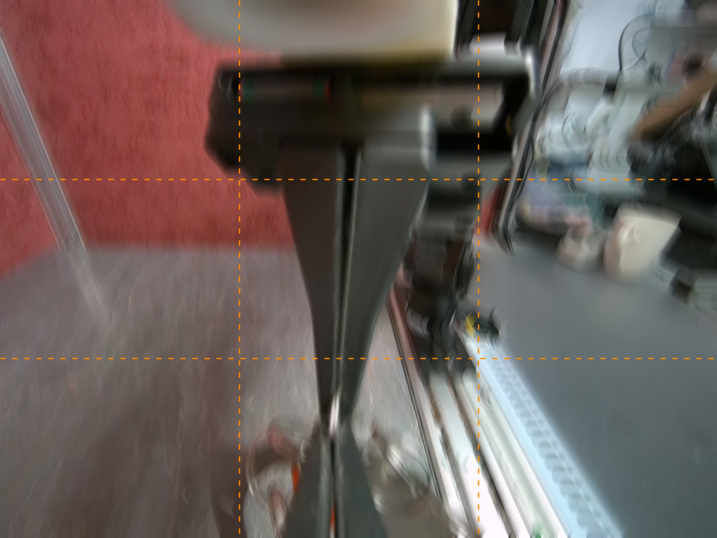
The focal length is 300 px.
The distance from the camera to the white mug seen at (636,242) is 579 mm.
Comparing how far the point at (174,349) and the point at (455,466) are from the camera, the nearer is the point at (455,466).
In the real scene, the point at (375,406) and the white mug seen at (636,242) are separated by 555 mm, point to point.
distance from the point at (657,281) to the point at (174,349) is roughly 834 mm
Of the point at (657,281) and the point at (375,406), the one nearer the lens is the point at (375,406).
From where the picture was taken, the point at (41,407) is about 304 mm away.
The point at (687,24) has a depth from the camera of 483 mm.
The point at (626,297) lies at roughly 565 mm from the camera.
